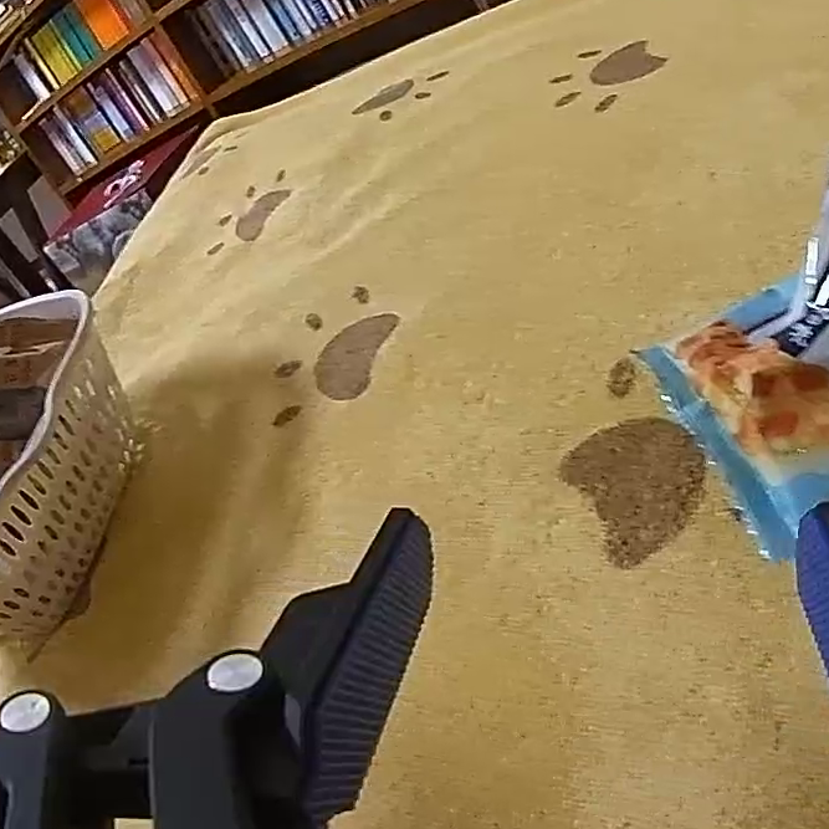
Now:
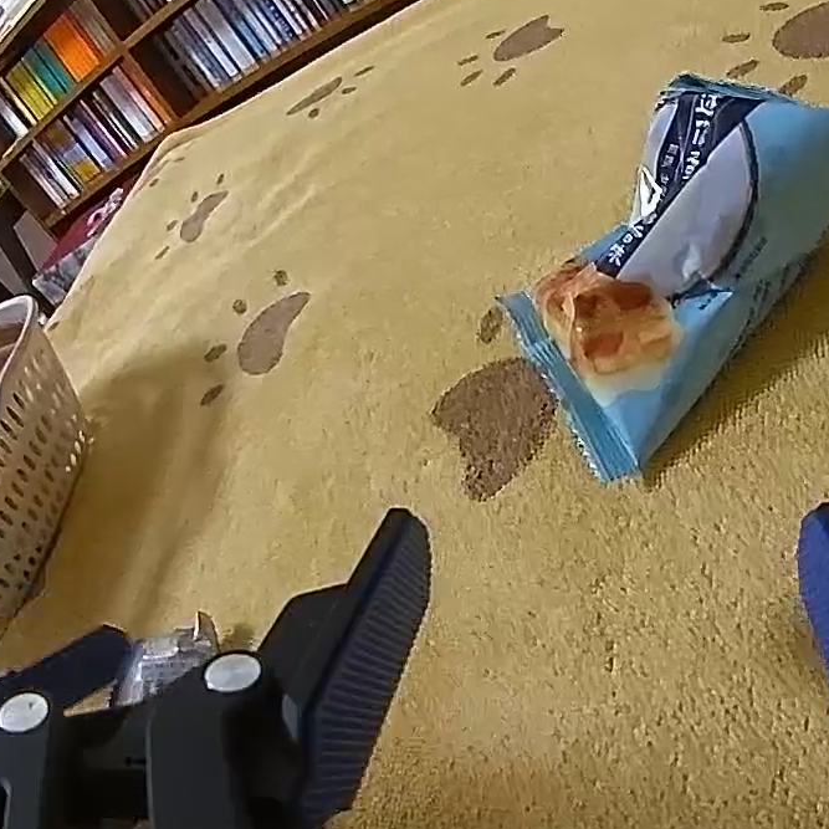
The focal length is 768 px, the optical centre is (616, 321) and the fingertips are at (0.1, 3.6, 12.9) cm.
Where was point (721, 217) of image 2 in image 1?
out of view
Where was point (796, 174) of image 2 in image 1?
out of view
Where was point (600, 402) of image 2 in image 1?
[770, 480]
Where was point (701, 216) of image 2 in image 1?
out of view
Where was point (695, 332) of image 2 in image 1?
out of view
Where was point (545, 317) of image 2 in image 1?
[704, 384]
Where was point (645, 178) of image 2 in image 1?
[817, 250]
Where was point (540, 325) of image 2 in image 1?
[692, 389]
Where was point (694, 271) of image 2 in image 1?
out of view
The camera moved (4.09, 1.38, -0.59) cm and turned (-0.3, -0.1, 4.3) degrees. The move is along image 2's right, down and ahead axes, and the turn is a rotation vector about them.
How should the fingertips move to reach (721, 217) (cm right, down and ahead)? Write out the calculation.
Same point in image 1: out of view, so can't triangulate
Estimated depth ≈ 16.3 cm
Right of the camera = (x − centre x) × depth ÷ focal length = (721 − 616) × 16.3 ÷ 768 = 2.2 cm
Down from the camera = (y − centre y) × depth ÷ focal length = (217 − 321) × 16.3 ÷ 768 = -2.2 cm
Offset = (right, down, depth) − fingertips = (2.2, -2.2, 16.3) − (0.1, 3.6, 12.9) = (2.1, -5.8, 3.4) cm
Between the fingers? no
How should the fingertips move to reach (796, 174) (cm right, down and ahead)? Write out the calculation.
Same point in image 1: out of view, so can't triangulate
Estimated depth ≈ 16.0 cm
Right of the camera ≈ 3.9 cm
Down from the camera ≈ -3.2 cm
Offset = (right, down, depth) − fingertips = (3.9, -3.2, 16.0) − (0.1, 3.6, 12.9) = (3.8, -6.8, 3.1) cm
Between the fingers? no
